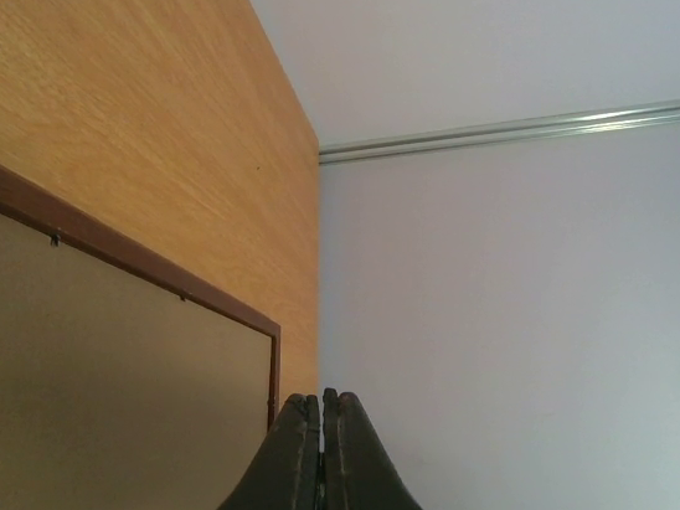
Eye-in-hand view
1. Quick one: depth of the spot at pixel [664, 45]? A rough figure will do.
~68 centimetres
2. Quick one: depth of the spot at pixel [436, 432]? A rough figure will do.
~75 centimetres
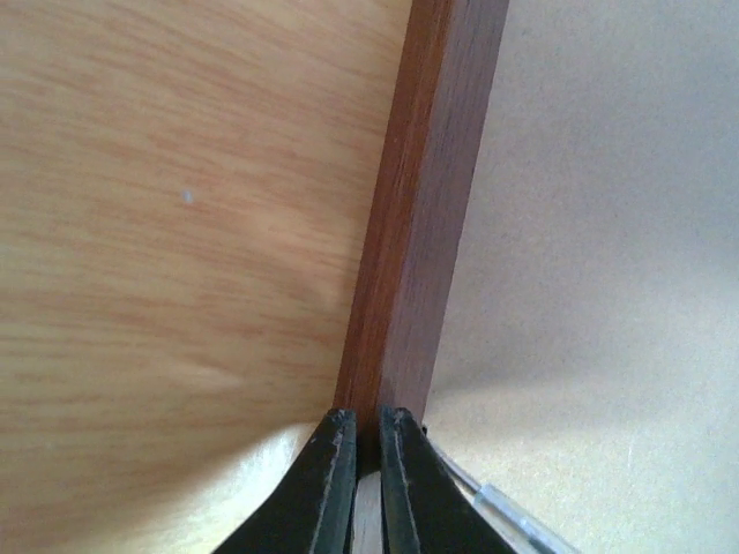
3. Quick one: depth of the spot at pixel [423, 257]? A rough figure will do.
~10 centimetres
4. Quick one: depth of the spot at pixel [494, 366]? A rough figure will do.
~13 centimetres
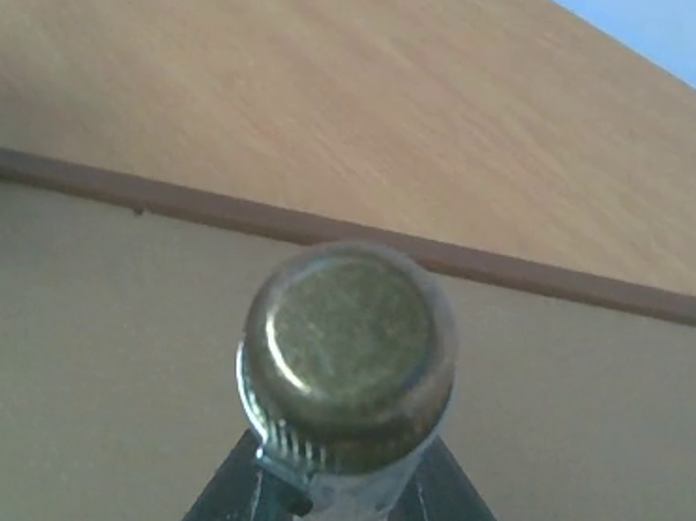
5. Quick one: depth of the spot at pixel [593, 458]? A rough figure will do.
~33 centimetres
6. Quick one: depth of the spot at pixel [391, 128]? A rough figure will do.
~46 centimetres
